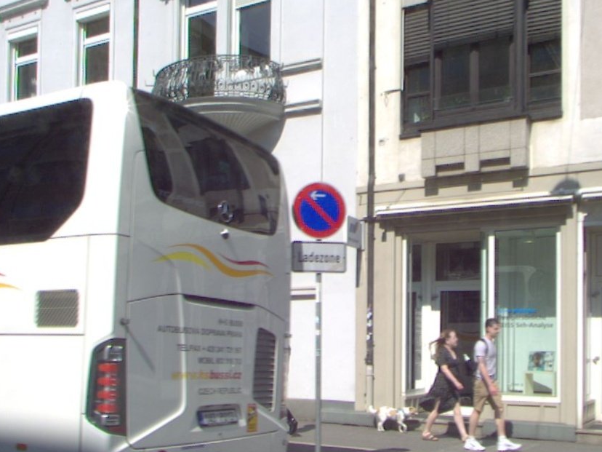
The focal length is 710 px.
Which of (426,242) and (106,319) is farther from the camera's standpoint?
(426,242)

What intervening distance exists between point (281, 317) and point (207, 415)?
1450 mm

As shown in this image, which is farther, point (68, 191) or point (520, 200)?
point (520, 200)

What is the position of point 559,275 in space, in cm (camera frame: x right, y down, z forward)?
(407, 75, 1105)

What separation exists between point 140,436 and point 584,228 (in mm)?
8070

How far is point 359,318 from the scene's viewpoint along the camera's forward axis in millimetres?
12703

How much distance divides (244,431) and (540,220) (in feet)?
22.4

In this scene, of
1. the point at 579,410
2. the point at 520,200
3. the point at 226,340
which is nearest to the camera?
the point at 226,340

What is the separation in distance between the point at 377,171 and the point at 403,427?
14.3ft

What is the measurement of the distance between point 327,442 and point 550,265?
16.3 ft

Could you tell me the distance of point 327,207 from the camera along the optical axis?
772 centimetres

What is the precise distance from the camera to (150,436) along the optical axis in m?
5.30

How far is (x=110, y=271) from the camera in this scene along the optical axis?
5.24 meters

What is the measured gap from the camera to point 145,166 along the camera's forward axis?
5536 millimetres

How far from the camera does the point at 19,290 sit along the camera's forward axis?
18.6ft

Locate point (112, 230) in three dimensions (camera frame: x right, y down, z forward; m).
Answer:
(-1.37, 0.04, 5.30)

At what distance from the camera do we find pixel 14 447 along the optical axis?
5.43 m

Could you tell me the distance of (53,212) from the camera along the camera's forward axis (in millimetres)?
5514

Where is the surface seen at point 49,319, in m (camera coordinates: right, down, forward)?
(-1.89, 0.67, 5.40)

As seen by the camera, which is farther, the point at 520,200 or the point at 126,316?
the point at 520,200

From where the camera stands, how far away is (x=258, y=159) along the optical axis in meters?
6.96

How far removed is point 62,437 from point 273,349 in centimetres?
229

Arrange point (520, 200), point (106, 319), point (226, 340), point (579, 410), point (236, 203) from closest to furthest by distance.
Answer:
1. point (106, 319)
2. point (226, 340)
3. point (236, 203)
4. point (579, 410)
5. point (520, 200)
